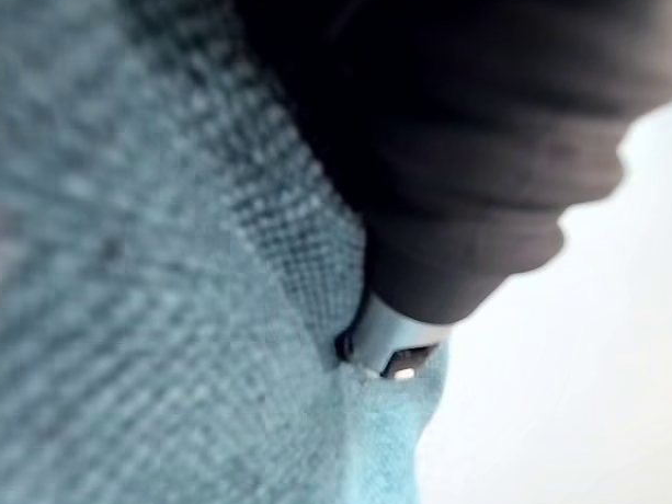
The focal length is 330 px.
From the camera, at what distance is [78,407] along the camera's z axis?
3.5 cm

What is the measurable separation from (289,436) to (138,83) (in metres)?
0.062

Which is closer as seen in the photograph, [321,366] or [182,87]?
[182,87]

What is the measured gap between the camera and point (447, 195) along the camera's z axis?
5.4cm

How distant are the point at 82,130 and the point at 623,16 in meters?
0.062

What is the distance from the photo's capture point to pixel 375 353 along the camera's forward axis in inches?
3.35

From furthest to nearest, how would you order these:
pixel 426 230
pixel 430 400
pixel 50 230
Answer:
pixel 430 400, pixel 426 230, pixel 50 230

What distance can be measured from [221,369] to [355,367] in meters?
0.048

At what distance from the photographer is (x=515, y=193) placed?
0.172 ft

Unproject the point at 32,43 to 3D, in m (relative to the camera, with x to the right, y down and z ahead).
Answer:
(-0.029, -0.020, 0.033)

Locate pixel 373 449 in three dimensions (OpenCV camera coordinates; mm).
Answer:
(11, 59, 97)

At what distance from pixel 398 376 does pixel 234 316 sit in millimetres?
59

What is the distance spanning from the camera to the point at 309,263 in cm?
6.5

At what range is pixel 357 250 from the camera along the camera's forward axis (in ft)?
0.235

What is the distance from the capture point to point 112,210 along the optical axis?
0.127ft

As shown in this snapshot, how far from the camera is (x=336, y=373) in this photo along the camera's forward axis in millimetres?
82

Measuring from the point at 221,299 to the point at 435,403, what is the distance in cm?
9.3

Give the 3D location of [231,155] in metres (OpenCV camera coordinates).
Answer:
(-0.015, -0.014, 0.050)

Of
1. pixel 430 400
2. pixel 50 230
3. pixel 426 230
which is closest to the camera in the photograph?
pixel 50 230

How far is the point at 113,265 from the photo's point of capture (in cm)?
3.9

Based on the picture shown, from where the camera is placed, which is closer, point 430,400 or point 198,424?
point 198,424

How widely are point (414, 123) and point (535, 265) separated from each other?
0.037m
